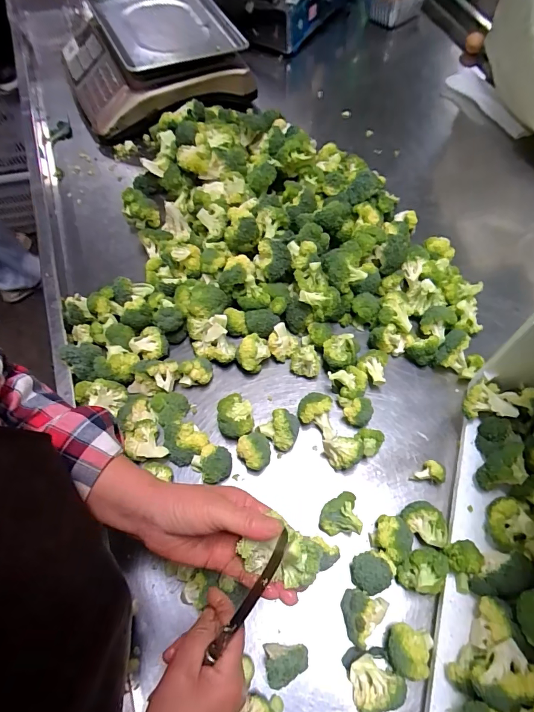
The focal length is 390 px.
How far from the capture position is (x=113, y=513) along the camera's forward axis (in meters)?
0.32

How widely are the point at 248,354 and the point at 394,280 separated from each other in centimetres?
27.0

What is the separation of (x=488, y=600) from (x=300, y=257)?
49.5cm

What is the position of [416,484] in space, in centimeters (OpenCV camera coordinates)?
(19.9, 17.3, 49.1)

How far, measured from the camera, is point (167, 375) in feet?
1.78

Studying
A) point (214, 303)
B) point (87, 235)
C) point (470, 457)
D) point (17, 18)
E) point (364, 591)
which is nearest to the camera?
point (364, 591)

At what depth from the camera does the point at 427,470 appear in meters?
0.48

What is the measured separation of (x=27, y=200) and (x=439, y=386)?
1602mm

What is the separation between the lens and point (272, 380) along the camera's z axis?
0.58 m

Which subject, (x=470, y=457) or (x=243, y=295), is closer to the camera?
(x=470, y=457)

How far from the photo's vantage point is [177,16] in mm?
880

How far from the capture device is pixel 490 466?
43.0 cm

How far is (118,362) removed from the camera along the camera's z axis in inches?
21.39

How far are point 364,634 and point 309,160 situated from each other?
0.68m

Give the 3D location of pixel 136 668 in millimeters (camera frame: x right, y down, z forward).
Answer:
(-140, 338, 398)

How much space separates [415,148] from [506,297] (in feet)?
1.24

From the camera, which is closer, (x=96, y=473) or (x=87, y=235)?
(x=96, y=473)

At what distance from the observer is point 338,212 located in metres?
0.61

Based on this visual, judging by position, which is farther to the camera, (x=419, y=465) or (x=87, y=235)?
(x=87, y=235)

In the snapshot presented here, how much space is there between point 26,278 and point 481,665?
1.70 metres

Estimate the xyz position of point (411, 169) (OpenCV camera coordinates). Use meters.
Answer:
(0.295, -0.372, 0.818)

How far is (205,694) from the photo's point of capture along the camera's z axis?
260 millimetres

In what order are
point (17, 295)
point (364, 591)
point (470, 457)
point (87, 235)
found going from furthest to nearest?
point (17, 295) > point (87, 235) > point (470, 457) > point (364, 591)
